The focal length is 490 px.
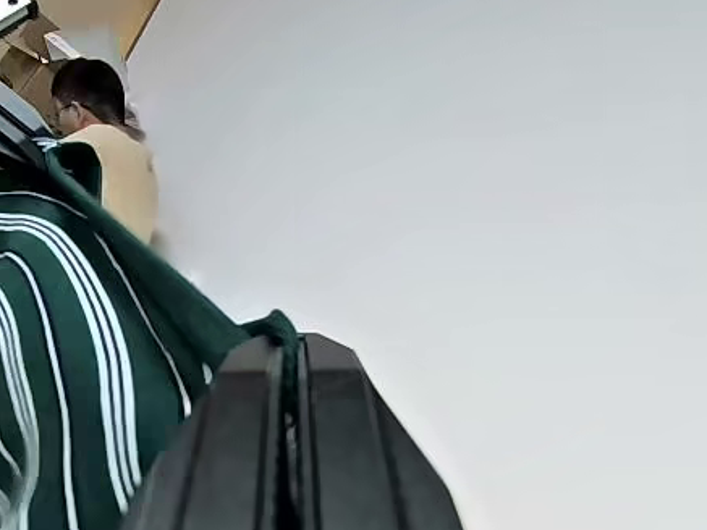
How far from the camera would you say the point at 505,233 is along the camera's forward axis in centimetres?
76.3

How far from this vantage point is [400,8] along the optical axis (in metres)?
1.030

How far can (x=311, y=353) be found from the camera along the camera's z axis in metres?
0.080

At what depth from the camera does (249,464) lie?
61mm

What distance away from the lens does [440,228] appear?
83.0cm

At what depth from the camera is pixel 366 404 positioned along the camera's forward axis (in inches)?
2.74

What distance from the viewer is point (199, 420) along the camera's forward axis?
6.5cm
